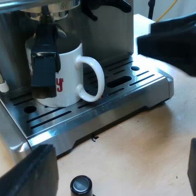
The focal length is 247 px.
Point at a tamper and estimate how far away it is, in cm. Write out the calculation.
Pixel: (81, 184)
Opposite edges: (70, 185), (92, 185)
Apparent size = 92 - 70 = 22 px
Actual size ≈ 2.4 cm
Distance from the camera = focal length * actual size / apparent size = 247 * 2.4 / 22 = 26.9 cm
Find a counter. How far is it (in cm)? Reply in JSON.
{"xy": [157, 134], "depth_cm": 43.8}
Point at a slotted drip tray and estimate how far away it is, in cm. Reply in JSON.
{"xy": [145, 83], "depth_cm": 45.6}
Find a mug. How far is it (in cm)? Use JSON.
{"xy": [65, 77], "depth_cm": 35.8}
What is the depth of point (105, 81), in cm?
45.5
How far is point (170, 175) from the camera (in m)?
0.38
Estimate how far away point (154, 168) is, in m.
0.38
